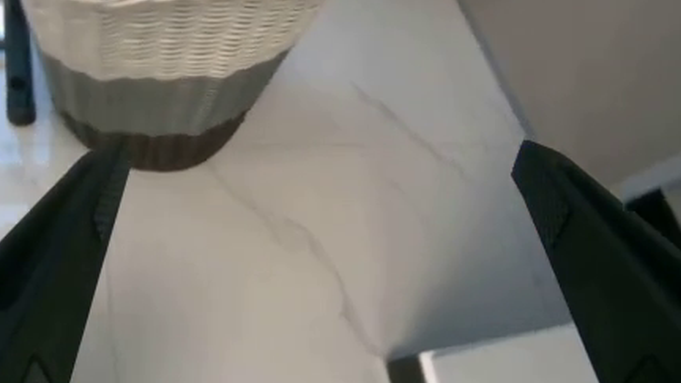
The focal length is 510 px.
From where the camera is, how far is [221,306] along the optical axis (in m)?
0.779

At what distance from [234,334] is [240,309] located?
0.040m

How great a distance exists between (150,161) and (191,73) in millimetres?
280

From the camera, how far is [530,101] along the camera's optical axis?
1277 mm

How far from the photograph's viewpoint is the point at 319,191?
94.8 centimetres

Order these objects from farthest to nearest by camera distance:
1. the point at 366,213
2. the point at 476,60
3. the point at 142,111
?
the point at 476,60
the point at 366,213
the point at 142,111

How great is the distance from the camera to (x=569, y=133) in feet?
3.981

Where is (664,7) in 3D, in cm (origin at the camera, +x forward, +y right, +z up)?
(105.9, 63.4, 36.5)

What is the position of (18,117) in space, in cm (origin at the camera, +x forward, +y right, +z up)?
(72.8, -50.1, 11.4)

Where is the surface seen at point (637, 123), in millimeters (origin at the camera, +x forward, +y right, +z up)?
(1114, 606, 141)

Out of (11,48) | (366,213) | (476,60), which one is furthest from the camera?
(476,60)

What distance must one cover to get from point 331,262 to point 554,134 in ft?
2.167

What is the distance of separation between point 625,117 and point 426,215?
1.570ft

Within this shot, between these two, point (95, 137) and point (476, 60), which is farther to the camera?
point (476, 60)

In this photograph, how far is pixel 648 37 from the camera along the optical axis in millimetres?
1084

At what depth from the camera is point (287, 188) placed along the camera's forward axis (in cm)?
92.0

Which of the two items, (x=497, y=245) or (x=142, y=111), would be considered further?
(x=497, y=245)

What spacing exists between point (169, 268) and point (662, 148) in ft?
3.213

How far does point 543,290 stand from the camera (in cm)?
110.2

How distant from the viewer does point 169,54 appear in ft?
1.587

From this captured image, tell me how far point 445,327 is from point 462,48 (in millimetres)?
727

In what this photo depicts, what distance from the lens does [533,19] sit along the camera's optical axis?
1.259 meters

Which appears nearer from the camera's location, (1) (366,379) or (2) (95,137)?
(2) (95,137)
